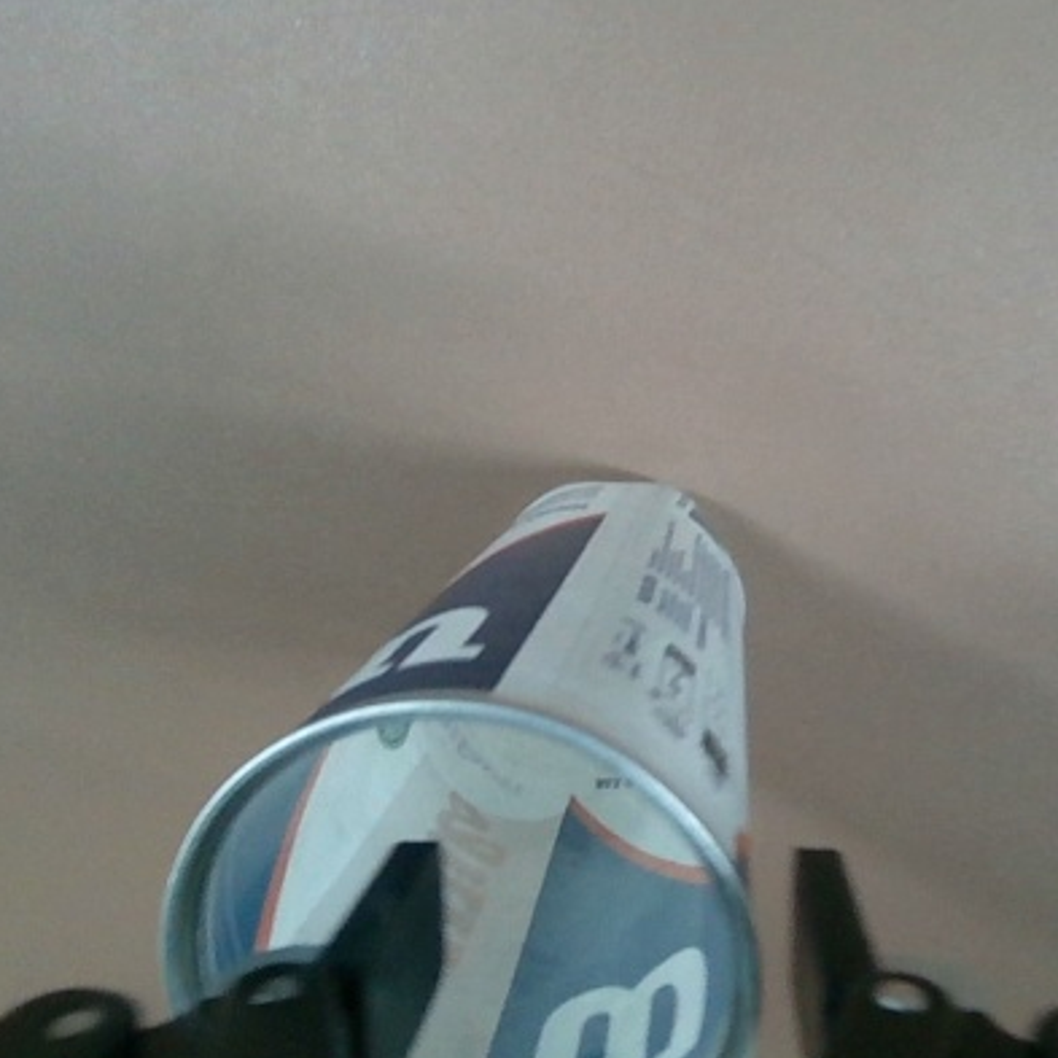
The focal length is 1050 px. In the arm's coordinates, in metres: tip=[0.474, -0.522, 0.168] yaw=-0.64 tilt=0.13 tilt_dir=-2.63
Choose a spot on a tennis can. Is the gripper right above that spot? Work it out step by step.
Tennis can: pixel (620, 642)
Spot straight below the gripper: (676, 629)
Gap right in the picture ≈ 0.000 m
Gap up in the picture ≈ 0.044 m
Picture right, in the arm's axes = (cos(yaw), sin(yaw)) = (cos(-0.64), sin(-0.64)) = (0.802, -0.597)
Picture up, in the arm's axes = (-sin(yaw), cos(yaw)) = (0.597, 0.802)
Move = gap right · picture right + gap up · picture up = 0.000 · (0.802, -0.597) + 0.044 · (0.597, 0.802) = (0.026, 0.035) m
Target = tip + move = (0.474, -0.522) + (0.026, 0.035) = (0.500, -0.487) m
Distance to move = √(0.026² + 0.035²) = 0.044 m
Lined up (within 0.02 m)? 0.044 ≥ 0.02, so no
